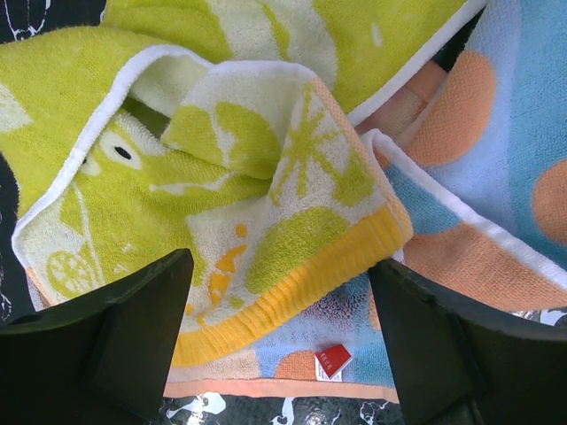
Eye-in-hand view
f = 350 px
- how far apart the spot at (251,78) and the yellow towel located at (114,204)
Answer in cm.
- Looks like 11.8 cm.
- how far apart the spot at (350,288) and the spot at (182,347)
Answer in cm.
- Looks like 9.4 cm.
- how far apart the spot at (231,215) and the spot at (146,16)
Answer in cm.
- Looks like 11.2 cm.
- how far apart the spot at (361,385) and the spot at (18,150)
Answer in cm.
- Looks like 24.2 cm.
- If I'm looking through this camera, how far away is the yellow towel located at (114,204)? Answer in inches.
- It's roughly 8.4 in from the lens.
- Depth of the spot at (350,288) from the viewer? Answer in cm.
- The depth is 17.4 cm.
